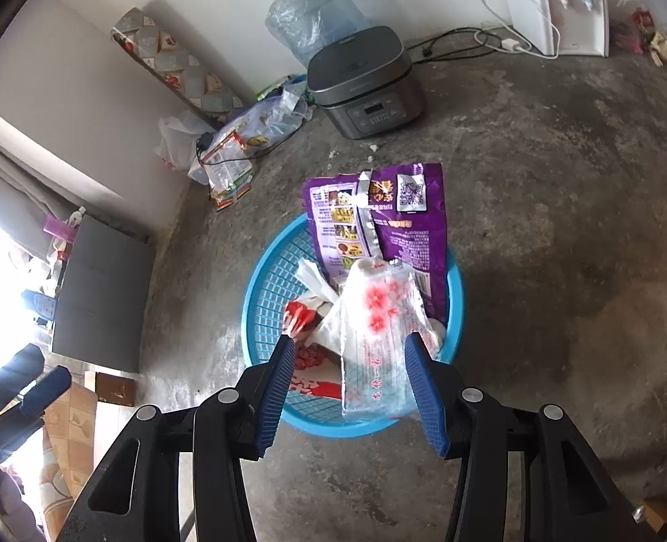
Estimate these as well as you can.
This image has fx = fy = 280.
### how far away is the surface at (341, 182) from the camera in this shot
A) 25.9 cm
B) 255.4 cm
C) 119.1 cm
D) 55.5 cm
A

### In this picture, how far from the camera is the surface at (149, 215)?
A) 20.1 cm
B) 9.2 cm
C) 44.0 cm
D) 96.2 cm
D

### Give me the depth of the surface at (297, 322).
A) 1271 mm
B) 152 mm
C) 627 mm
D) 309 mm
D

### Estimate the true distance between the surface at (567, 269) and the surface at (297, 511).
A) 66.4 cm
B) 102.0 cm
A

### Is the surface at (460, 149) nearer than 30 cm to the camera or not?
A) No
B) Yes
A

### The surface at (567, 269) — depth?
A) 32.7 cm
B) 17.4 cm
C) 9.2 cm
A

